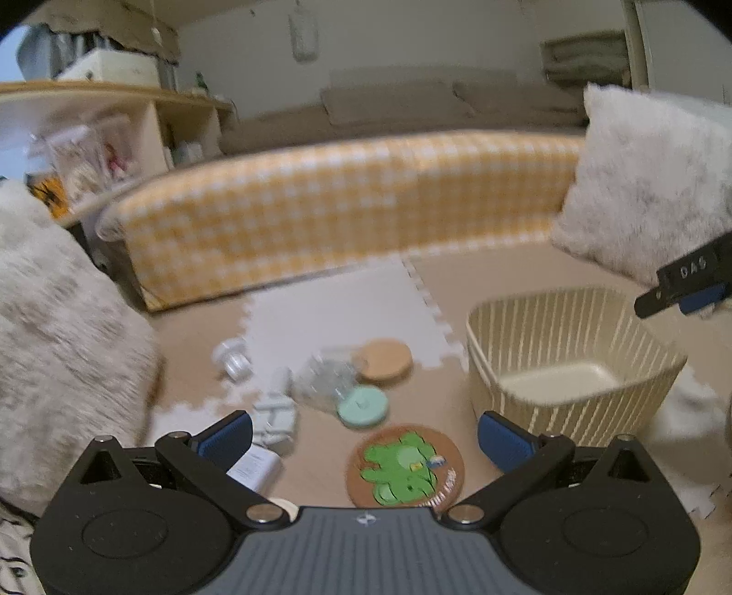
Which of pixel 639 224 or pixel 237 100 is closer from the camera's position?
pixel 639 224

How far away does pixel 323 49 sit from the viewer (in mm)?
1412

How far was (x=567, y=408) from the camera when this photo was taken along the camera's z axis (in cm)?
19.0

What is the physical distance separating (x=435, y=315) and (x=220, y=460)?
396 mm

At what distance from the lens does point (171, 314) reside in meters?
0.600

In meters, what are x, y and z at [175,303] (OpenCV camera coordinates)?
(-0.369, -0.060, 0.595)

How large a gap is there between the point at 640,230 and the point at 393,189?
0.434 m

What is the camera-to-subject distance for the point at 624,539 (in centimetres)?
4.1

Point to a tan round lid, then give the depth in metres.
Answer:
(384, 360), 0.377 metres

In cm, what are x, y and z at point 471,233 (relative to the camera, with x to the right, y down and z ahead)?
(20.7, -19.4, 62.0)

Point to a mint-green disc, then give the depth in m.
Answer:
[363, 406], 0.330 m

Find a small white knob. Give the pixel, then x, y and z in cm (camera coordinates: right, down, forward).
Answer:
(234,359), at (-16.0, 3.2, 39.7)

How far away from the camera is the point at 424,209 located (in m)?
0.565

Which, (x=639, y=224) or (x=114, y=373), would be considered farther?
(x=639, y=224)

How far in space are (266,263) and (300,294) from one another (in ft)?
0.305

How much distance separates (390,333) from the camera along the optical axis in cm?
44.9

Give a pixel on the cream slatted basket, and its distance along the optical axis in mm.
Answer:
(567, 321), 309 mm

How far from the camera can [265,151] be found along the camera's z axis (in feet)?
4.586

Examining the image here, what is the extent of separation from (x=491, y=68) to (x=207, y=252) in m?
2.108

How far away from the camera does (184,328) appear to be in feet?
1.777

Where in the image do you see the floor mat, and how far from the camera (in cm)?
(330, 316), 50.3 cm

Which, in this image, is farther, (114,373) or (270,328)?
(270,328)
